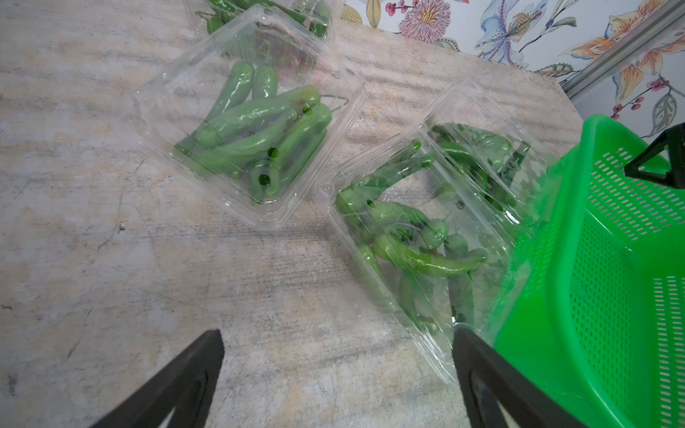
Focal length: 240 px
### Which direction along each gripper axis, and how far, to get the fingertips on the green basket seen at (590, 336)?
Right by 29.6 cm; down by 16.5 cm; forward by 12.5 cm.

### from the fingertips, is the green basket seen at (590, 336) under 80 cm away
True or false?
True.

